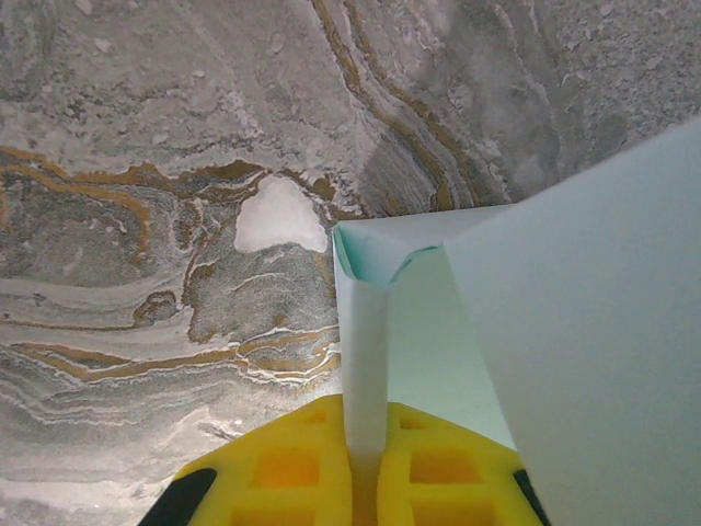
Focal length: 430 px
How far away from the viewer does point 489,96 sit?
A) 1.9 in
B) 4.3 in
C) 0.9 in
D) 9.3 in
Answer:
B) 4.3 in
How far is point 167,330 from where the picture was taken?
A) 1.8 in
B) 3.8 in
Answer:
B) 3.8 in
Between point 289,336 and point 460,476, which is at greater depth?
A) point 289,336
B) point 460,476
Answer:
A) point 289,336
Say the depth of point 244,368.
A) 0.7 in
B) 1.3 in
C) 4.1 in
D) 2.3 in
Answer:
C) 4.1 in
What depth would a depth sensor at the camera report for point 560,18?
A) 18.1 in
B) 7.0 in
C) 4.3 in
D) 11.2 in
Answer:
C) 4.3 in
